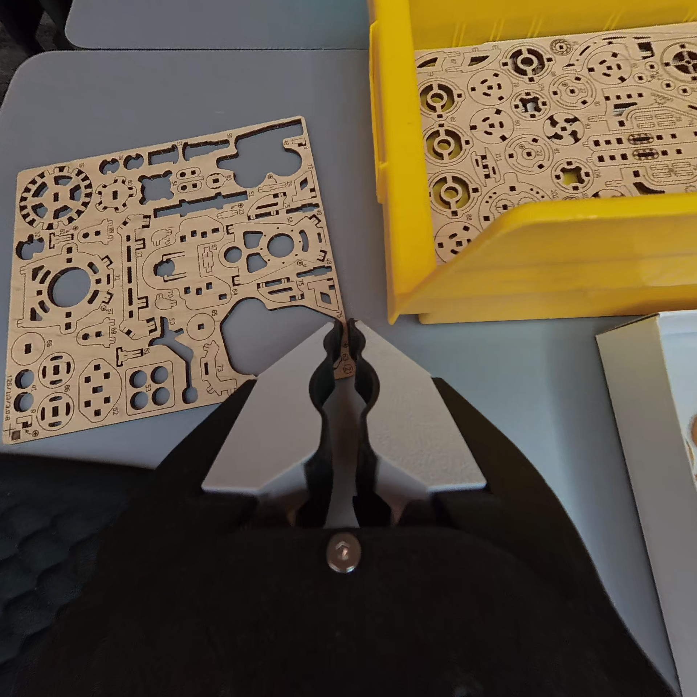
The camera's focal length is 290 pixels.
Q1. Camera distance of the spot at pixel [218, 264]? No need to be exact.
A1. 6 in

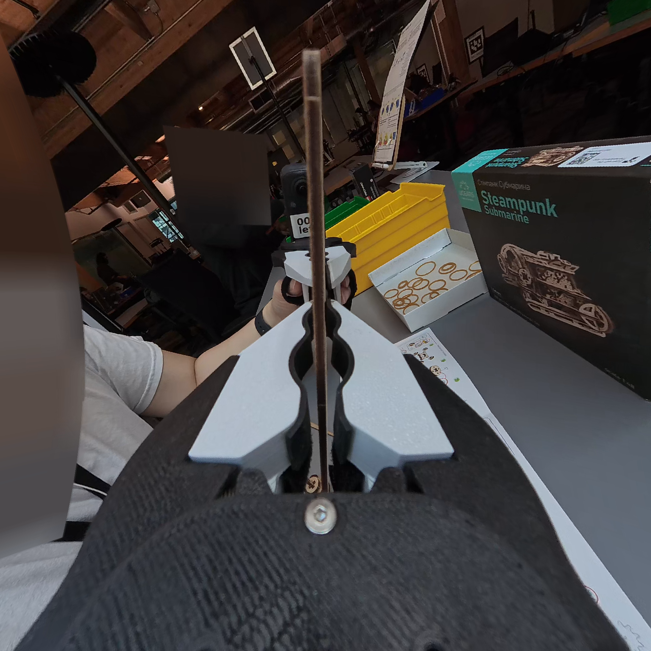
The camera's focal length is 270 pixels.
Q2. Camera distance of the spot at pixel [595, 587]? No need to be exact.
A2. 6 in

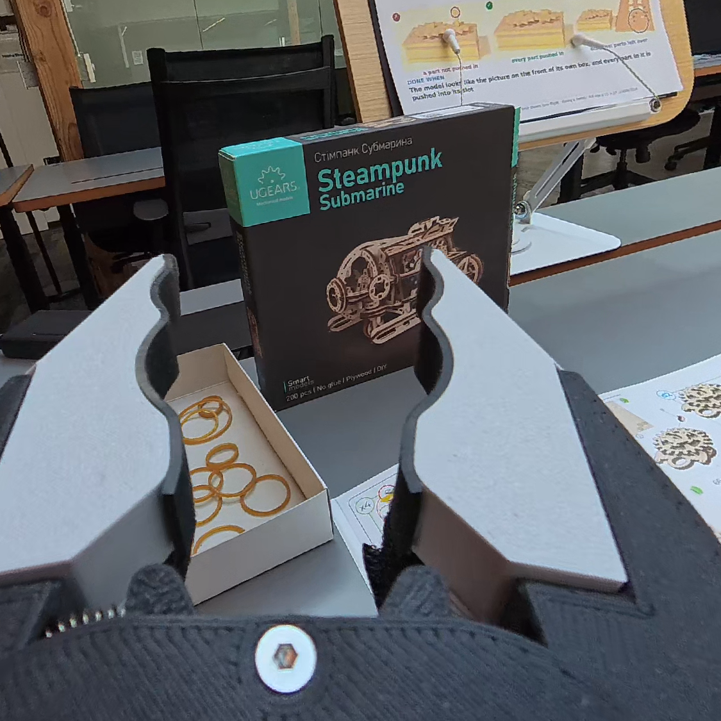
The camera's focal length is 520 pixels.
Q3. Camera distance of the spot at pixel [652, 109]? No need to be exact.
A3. 18 in

